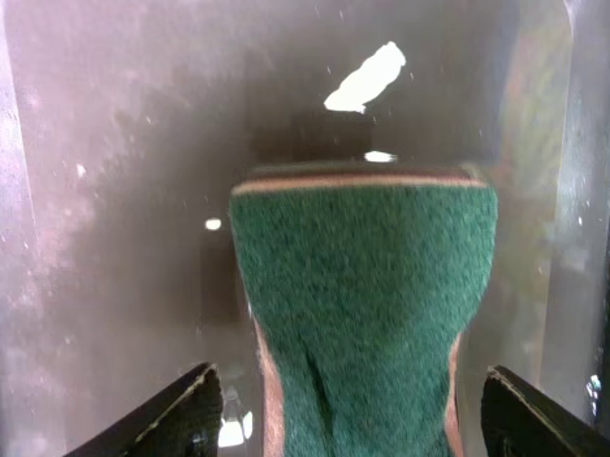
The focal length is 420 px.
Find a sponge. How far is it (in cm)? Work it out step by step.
Pixel: (363, 236)
Edges: (254, 315), (471, 317)
Span in the image = sqrt((471 - 254)^2 + (317 - 315)^2) = 217 px
True span ≈ 4.4 cm
Depth = focal length * true span / span in the image = 420 * 4.4 / 217 = 8.5 cm
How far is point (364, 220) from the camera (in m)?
0.080
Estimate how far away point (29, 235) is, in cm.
10.5
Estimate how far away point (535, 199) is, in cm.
11.6
